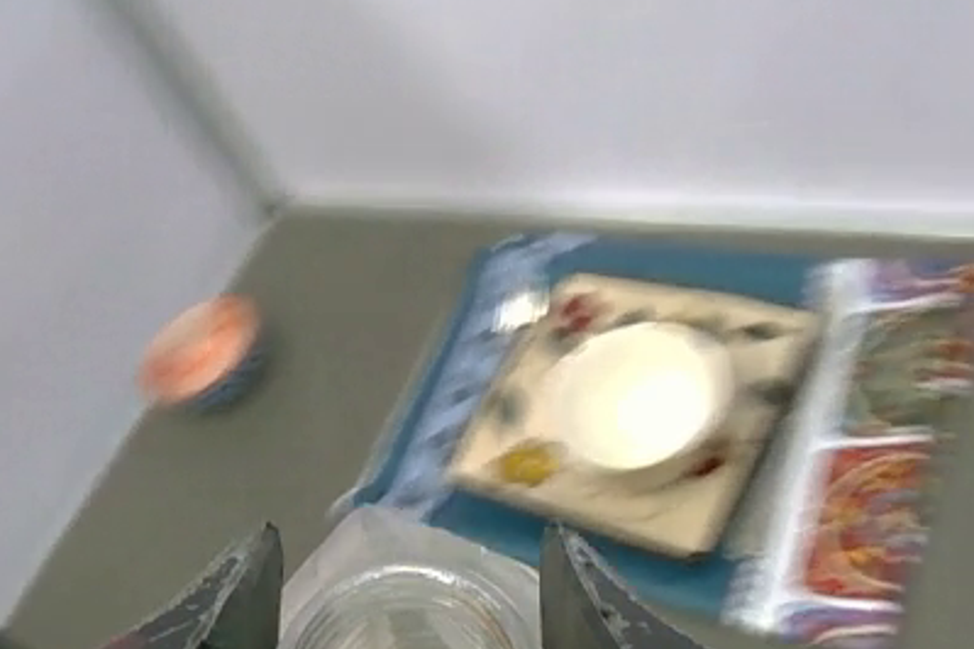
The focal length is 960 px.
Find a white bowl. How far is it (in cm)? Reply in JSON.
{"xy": [640, 396], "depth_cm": 62.2}
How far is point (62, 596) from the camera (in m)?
0.838
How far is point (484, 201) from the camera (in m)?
0.928
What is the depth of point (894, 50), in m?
0.628
